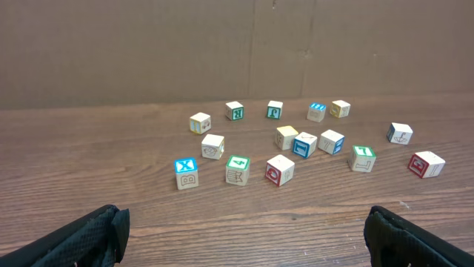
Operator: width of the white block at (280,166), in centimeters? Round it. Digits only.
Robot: 4
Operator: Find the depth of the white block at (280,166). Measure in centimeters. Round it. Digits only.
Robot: 35
